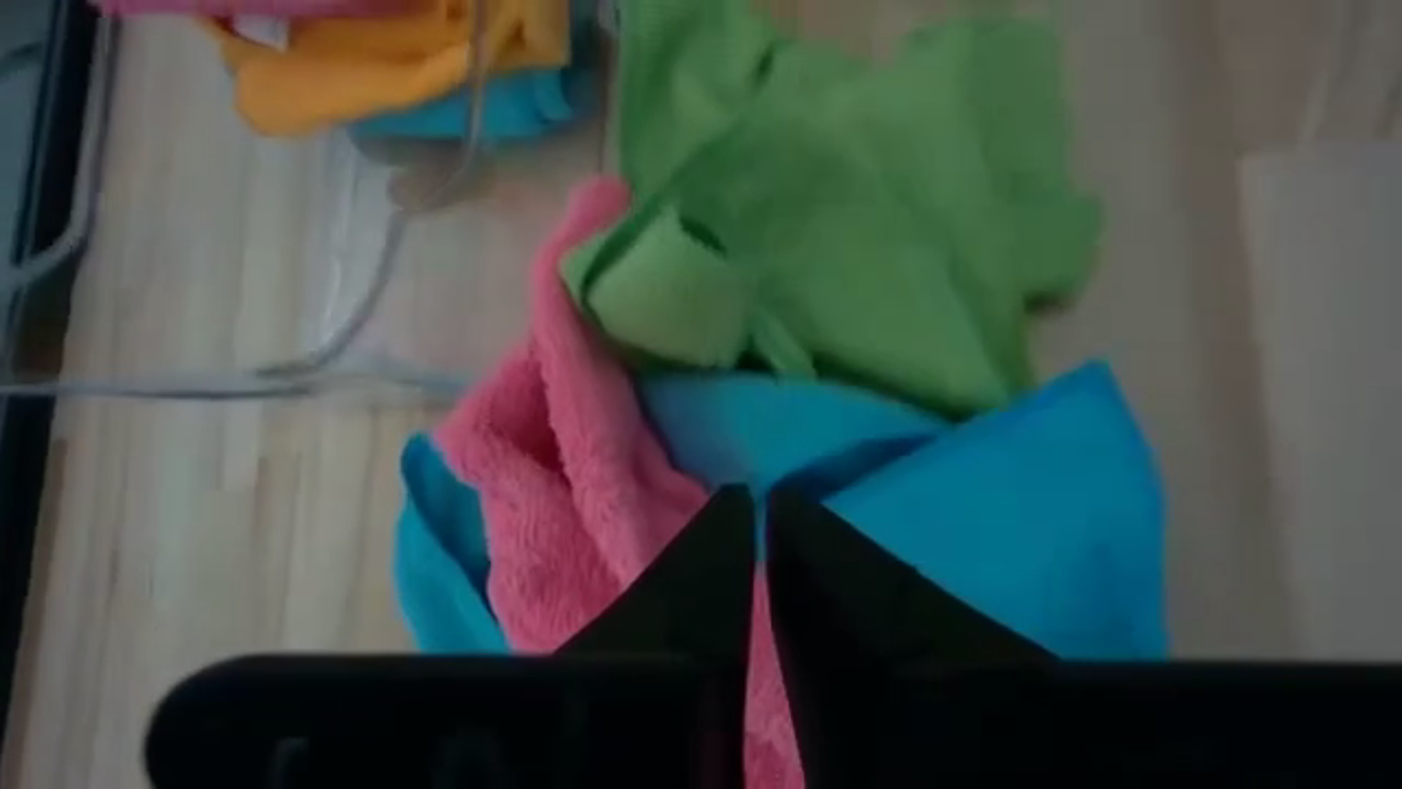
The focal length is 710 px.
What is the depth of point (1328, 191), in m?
0.186
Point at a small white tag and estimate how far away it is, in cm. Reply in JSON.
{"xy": [274, 36], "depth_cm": 24.7}
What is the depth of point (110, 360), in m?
0.359
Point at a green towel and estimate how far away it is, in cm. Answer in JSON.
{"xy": [855, 229], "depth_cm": 18.4}
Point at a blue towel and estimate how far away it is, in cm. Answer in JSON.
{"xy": [1010, 500], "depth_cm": 17.5}
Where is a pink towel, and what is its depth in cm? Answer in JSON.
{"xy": [548, 441], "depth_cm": 19.7}
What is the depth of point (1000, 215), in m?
0.184
